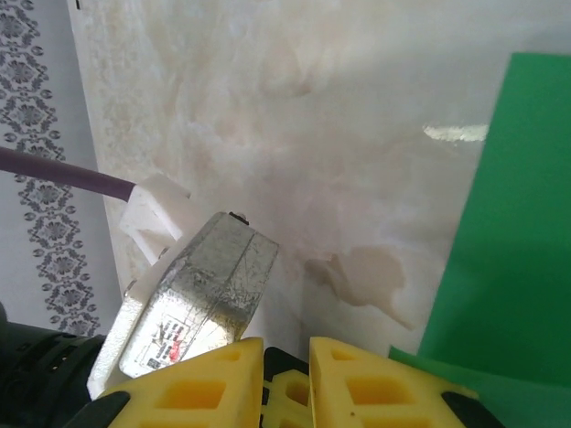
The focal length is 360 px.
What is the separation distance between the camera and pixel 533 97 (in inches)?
3.17

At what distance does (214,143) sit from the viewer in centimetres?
20.9

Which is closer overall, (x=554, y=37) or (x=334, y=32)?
(x=554, y=37)

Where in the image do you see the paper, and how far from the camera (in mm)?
(523,232), 87 mm

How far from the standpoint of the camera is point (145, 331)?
84 millimetres

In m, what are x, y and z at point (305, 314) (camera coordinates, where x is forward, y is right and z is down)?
(0.169, 0.009, 0.047)

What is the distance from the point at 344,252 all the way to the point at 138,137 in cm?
25.9

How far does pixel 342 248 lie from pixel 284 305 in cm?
5.9

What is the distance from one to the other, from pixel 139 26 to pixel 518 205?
28.4 centimetres

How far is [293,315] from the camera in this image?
0.584ft

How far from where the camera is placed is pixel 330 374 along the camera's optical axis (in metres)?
0.07

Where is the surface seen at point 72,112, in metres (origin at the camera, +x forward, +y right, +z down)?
(0.534, -0.318, -0.152)

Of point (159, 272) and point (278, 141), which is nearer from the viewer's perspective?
point (159, 272)

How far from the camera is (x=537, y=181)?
83mm

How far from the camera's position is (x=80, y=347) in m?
0.15

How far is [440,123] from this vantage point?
99mm

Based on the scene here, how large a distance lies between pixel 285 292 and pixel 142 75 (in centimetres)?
21.6
